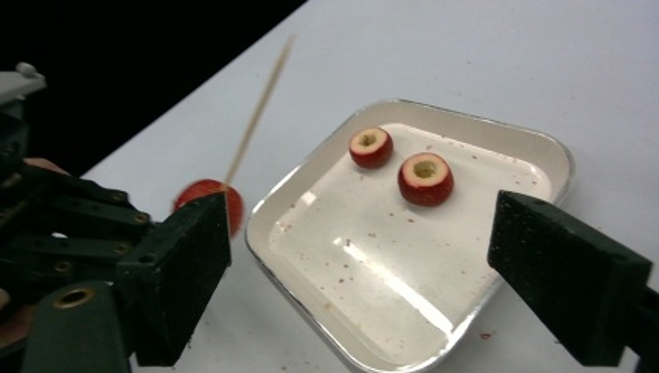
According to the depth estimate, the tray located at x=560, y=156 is 16.7 centimeters from the camera.
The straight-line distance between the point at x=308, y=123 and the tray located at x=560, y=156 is 20.3 centimeters.
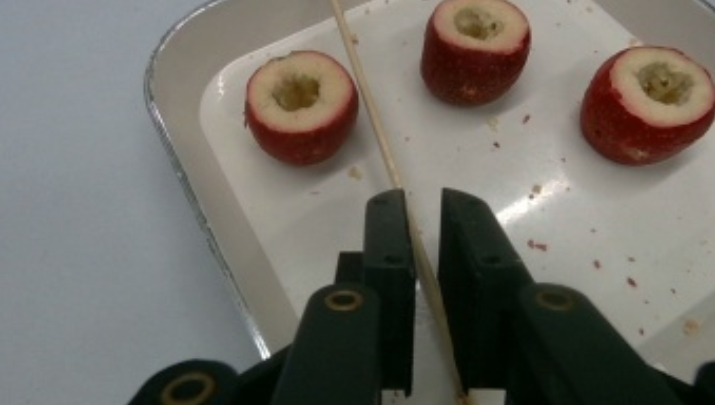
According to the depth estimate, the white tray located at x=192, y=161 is 11.9 centimeters from the camera.
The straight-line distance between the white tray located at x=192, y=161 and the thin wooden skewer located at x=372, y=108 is 5.2 centimeters.
